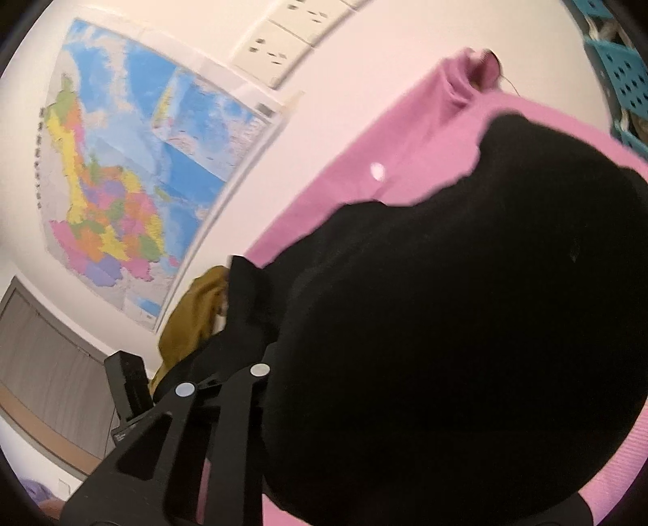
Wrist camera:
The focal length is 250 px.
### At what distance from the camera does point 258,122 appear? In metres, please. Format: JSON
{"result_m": 0.338}

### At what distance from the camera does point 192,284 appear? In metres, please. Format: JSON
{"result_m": 0.512}

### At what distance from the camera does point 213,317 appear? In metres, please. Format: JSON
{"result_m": 0.415}

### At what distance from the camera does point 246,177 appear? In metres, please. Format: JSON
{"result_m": 0.402}

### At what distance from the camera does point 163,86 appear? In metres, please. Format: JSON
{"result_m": 0.270}

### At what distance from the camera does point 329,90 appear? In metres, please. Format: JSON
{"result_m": 0.306}

